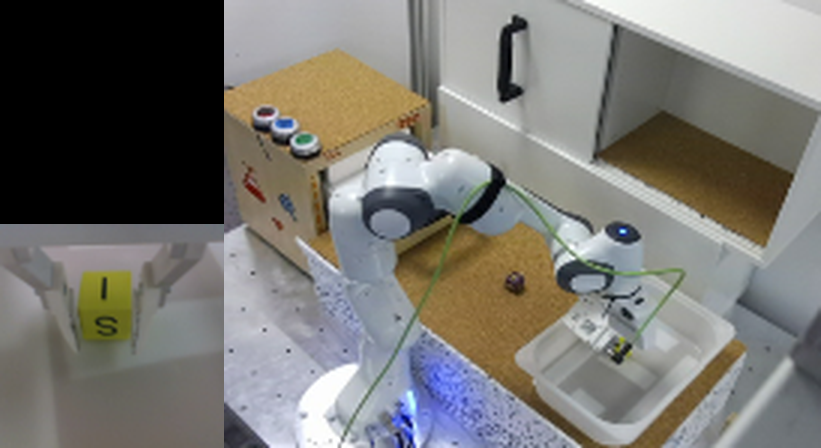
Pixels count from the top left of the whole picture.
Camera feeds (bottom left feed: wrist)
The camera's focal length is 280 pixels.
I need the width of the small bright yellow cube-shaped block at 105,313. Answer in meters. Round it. ~0.03m
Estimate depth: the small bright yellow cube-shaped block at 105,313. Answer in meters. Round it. ~0.17m
